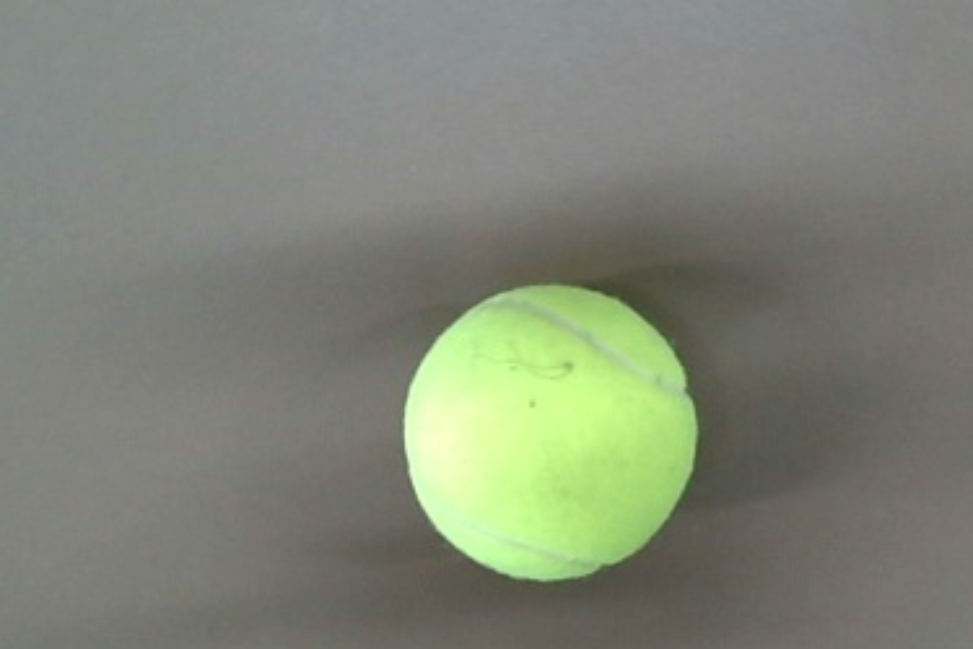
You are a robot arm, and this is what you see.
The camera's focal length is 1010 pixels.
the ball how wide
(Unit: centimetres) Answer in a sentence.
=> The physical width of the ball comes out to 6.4 cm.
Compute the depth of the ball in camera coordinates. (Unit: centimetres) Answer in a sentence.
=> Seen from the camera, the ball lies at a depth of 20.1 cm.
